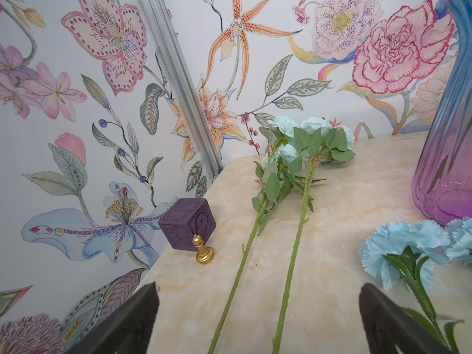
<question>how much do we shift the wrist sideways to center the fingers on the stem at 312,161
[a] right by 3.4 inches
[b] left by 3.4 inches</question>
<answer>[a] right by 3.4 inches</answer>
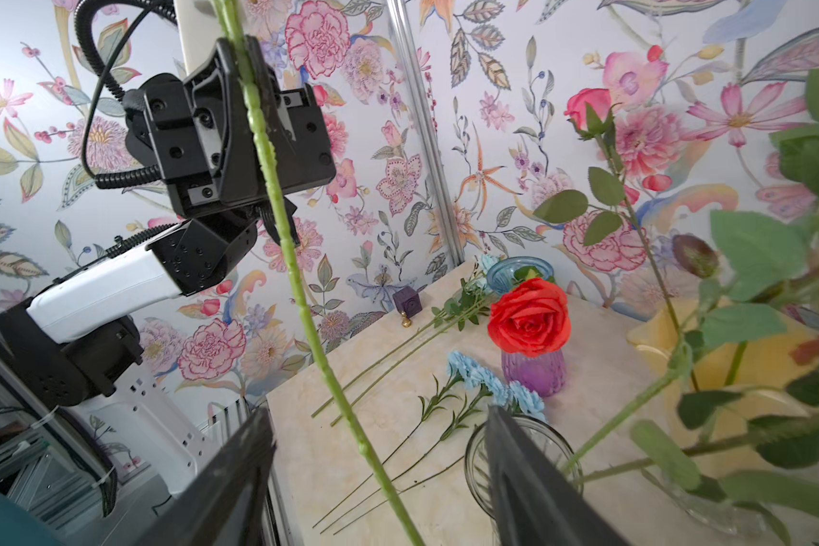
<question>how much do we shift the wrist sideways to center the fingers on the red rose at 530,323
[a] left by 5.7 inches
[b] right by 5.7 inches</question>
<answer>[b] right by 5.7 inches</answer>
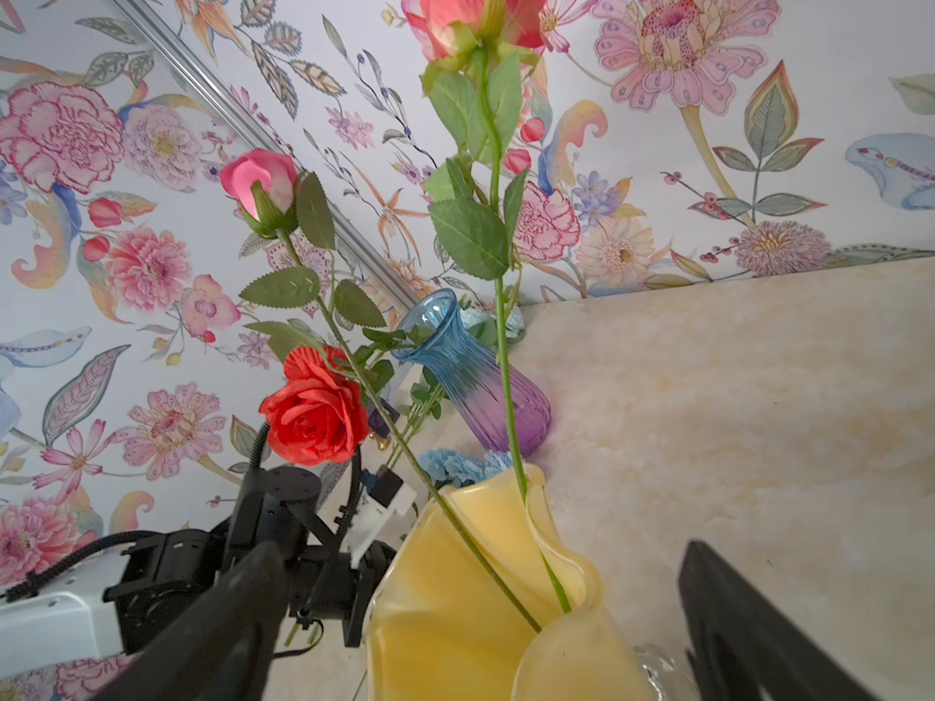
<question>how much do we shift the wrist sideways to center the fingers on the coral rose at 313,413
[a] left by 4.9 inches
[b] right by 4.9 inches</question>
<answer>[a] left by 4.9 inches</answer>
